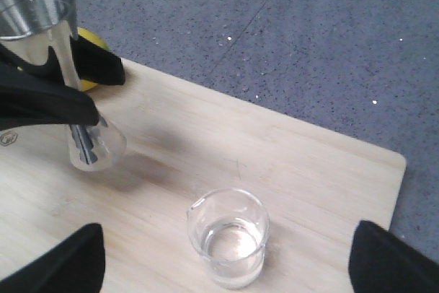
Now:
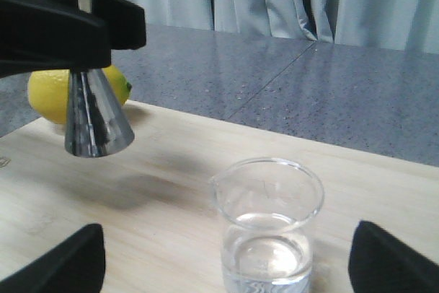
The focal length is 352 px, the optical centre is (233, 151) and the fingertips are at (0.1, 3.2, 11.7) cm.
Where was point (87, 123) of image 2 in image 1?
[83, 147]
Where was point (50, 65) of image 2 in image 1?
[45, 121]
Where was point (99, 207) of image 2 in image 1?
[103, 189]
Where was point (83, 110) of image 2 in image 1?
[79, 140]
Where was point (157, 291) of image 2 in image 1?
[155, 267]
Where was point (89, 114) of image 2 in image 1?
[82, 140]
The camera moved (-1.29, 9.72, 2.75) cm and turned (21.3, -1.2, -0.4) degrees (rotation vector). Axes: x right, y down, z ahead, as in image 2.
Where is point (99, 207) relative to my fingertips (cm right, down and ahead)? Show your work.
Same point in image 1: (103, 189)
Lens distortion: small
With the camera's turn undone = (103, 189) rotated by (-21.3, 1.2, 0.4) degrees = (96, 332)
Shift in y = 332 - 207 = 125 px
Pixels from centre = 332 - 151 = 181 px
Depth = (focal length * move down - pixels from centre * move ahead) / shift = (352 * 9.72 - 181 * 2.75) / 125 = (3421.44 - 497.75) / 125 = 2923.69 / 125 = 23.4 cm
Right of the camera = (x - centre x) * depth / focal length = (99 - 233) * 23.4 / 352 = -8.9 cm
Down from the camera = (y - centre y) * depth / focal length = (207 - 151) * 23.4 / 352 = 3.7 cm
Offset = (right, down, depth) - fingertips = (-8.9, 3.7, 23.4) - (0.1, 3.2, 11.7) = (-9.0, 0.5, 11.7) cm
Would the fingertips close on that exact spot? no
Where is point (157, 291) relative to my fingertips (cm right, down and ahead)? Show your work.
Same point in image 1: (155, 267)
Lens distortion: small
With the camera's turn undone = (155, 267) rotated by (-21.3, 1.2, 0.4) degrees = (144, 440)
Shift in y = 440 - 291 = 149 px
Pixels from centre = 440 - 151 = 289 px
Depth = (focal length * move down - pixels from centre * move ahead) / shift = (352 * 9.72 - 289 * 2.75) / 149 = (3421.44 - 794.75) / 149 = 2626.69 / 149 = 17.6 cm
Right of the camera = (x - centre x) * depth / focal length = (157 - 233) * 17.6 / 352 = -3.8 cm
Down from the camera = (y - centre y) * depth / focal length = (291 - 151) * 17.6 / 352 = 7.0 cm
Offset = (right, down, depth) - fingertips = (-3.8, 7.0, 17.6) - (0.1, 3.2, 11.7) = (-3.9, 3.8, 5.9) cm
Would the fingertips close on that exact spot? no
